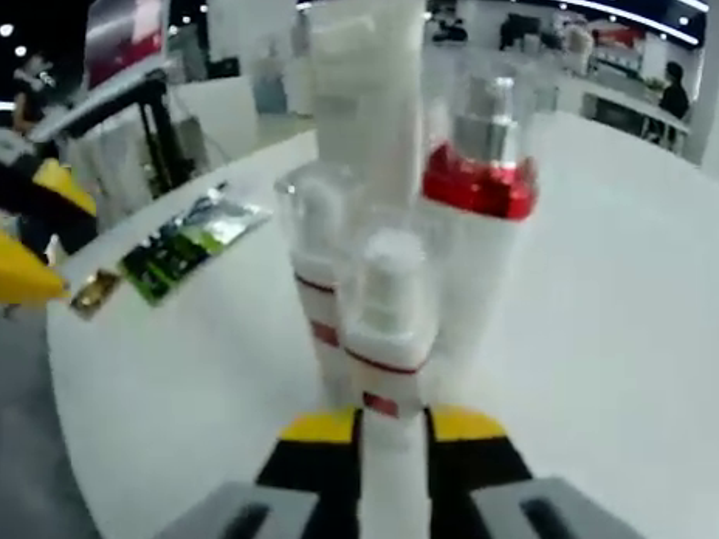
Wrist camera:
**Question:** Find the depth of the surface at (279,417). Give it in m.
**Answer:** Approximately 0.17 m

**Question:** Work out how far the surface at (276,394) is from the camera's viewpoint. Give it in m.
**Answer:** Approximately 0.18 m

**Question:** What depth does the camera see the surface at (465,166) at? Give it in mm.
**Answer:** Approximately 90 mm

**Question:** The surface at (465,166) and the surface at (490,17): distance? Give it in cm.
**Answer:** Approximately 540 cm

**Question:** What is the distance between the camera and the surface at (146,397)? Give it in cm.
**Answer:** Approximately 17 cm

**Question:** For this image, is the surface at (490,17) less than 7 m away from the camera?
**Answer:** Yes

